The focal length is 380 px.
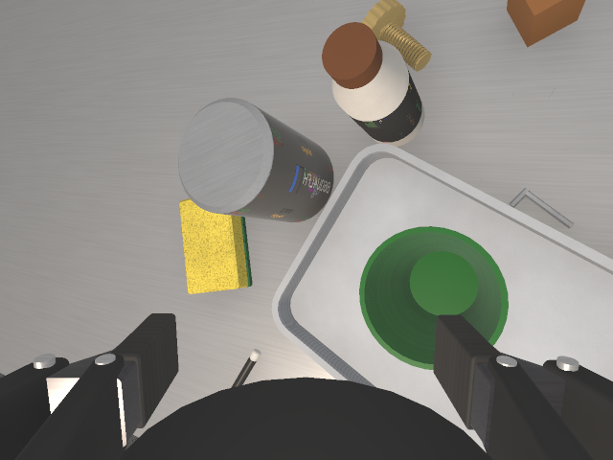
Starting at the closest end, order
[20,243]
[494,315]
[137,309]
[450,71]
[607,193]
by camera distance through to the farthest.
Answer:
[494,315] → [607,193] → [450,71] → [137,309] → [20,243]

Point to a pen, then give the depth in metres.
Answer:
[247, 368], 0.343 metres

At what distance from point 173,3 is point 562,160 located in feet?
1.317

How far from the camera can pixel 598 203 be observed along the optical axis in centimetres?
24.5

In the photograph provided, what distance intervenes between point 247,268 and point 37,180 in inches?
13.71

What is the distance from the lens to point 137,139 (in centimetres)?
42.4

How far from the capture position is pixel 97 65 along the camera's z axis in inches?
18.01

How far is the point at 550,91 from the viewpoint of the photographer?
0.849 feet

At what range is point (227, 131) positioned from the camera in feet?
0.774

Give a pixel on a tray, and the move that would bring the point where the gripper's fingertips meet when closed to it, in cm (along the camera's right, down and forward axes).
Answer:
(405, 197), offset (7.7, -6.3, 16.6)

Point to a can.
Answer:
(252, 165)

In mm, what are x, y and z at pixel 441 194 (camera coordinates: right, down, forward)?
(100, -27, 283)

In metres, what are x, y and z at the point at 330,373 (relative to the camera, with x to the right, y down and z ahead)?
(0.019, 0.109, 0.291)

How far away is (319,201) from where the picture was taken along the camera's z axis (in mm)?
307

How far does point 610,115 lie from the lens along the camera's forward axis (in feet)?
0.801

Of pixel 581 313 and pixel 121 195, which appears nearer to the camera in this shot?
pixel 581 313

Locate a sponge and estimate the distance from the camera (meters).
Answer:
[214,250], 0.343 meters

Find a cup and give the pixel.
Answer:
[430,289]

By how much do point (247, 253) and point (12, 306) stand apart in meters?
0.384

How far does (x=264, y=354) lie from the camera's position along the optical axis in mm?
345

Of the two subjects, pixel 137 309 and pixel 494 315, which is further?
pixel 137 309

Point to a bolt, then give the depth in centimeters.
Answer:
[390, 32], 28.1 centimeters

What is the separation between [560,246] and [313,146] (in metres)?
0.184
